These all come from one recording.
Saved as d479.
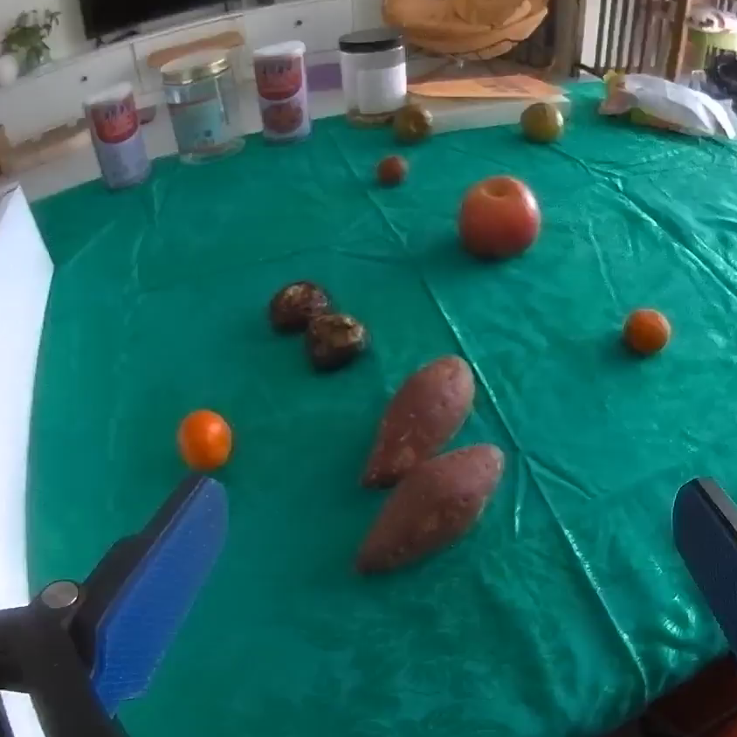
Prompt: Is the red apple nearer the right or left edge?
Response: right

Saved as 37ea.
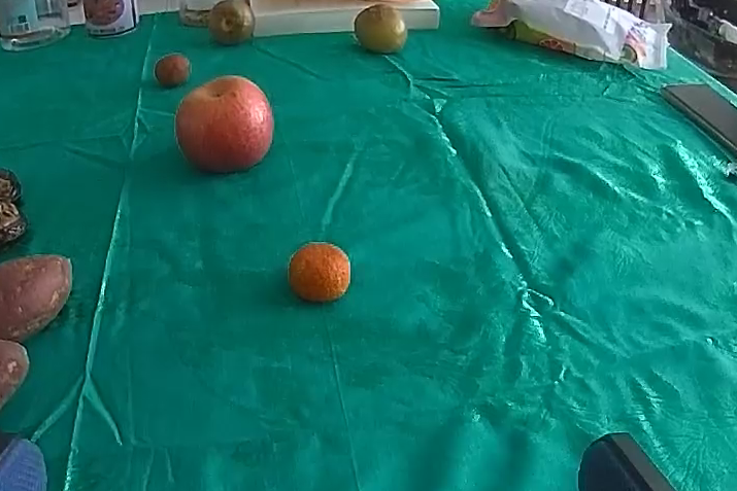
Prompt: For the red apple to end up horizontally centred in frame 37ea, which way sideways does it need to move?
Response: right

